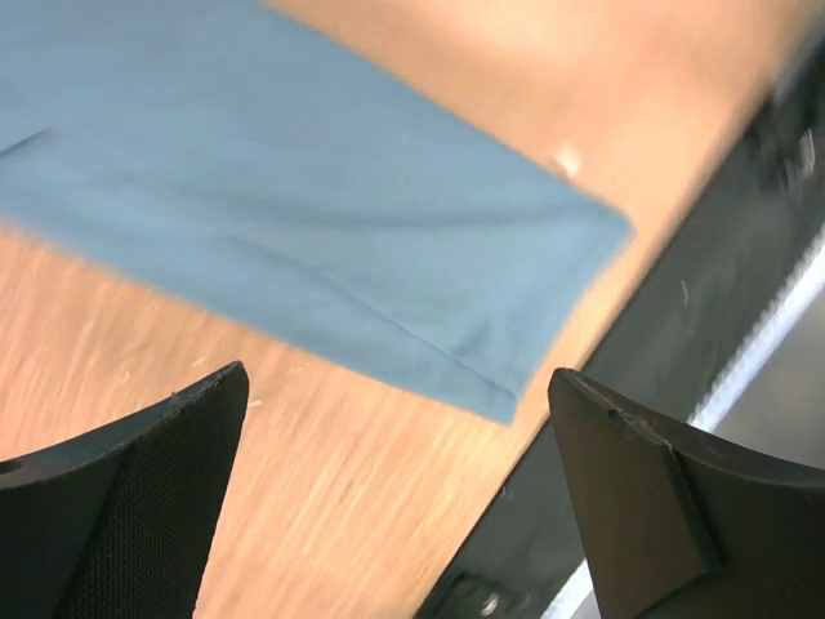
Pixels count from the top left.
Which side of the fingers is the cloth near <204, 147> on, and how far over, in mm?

142 millimetres left

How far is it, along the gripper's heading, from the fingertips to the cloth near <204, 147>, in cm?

23.4 centimetres

